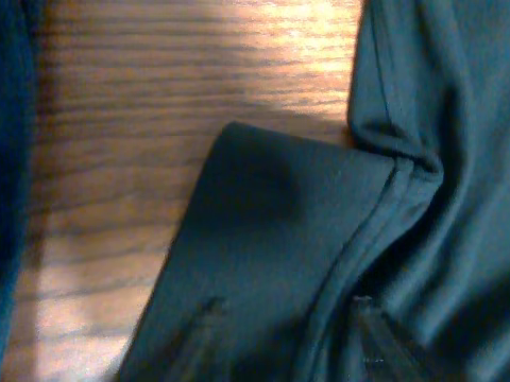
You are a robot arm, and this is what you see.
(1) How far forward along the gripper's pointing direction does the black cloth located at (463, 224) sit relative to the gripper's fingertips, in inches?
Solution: 2.6 in
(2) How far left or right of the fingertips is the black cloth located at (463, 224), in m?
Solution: right by 0.080 m
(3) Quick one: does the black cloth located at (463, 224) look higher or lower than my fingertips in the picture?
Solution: higher
